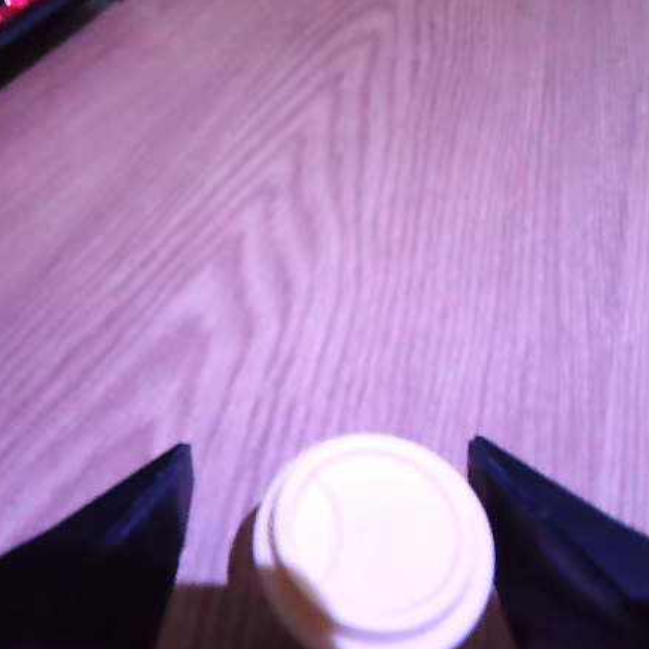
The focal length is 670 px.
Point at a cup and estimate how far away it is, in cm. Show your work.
Position in the image: (374, 545)
Edge pixels: (253, 549), (493, 549)
Size in the image = 493 - 253 = 240 px
Real size: about 3.6 cm
Distance from the camera = focal length * real size / size in the image = 670 * 3.6 / 240 = 10.1 cm
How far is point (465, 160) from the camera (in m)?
0.230
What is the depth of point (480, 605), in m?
0.098
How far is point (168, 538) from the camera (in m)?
0.113
